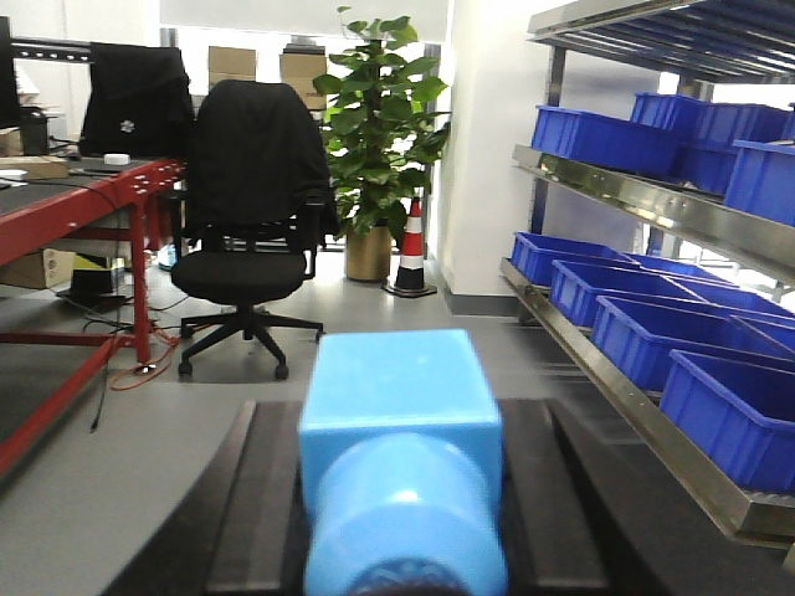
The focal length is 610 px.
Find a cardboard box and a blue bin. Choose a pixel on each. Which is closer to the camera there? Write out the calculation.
Cardboard box: pixel (227, 62), depth ≈ 327.1 cm
Blue bin: pixel (733, 406), depth ≈ 129.7 cm
Depths: 129.7 < 327.1
Closer to the camera: blue bin
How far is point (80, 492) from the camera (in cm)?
169.3
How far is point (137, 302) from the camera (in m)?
2.354
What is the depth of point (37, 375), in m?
2.268
